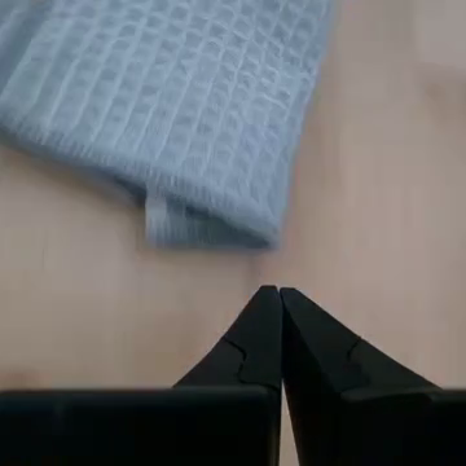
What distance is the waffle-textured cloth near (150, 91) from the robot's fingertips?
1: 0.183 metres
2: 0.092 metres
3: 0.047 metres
2

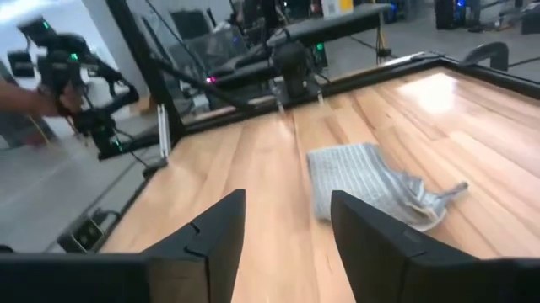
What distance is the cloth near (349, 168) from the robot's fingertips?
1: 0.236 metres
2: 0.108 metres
1

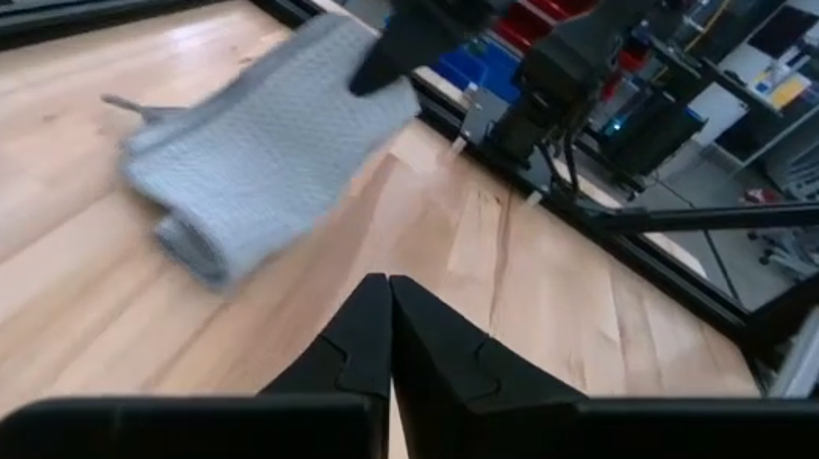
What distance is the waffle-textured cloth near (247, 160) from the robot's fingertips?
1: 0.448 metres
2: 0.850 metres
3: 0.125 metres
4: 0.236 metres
4

